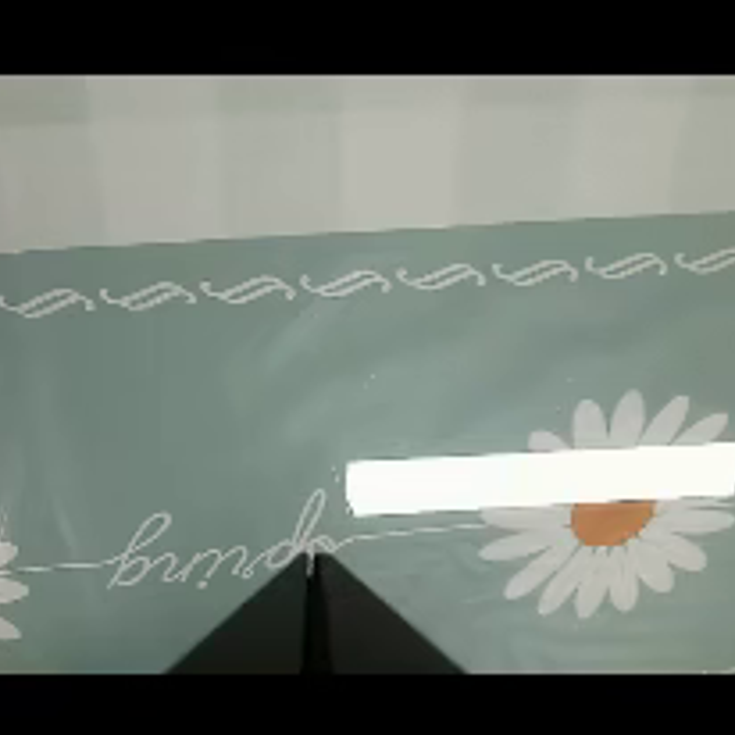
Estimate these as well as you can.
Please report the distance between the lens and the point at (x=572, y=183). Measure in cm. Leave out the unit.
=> 31.8
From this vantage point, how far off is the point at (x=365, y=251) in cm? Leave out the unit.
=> 31.2
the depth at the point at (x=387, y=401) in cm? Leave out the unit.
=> 34.4
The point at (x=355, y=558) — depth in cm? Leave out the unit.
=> 38.0
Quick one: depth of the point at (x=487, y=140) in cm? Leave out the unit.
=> 30.3
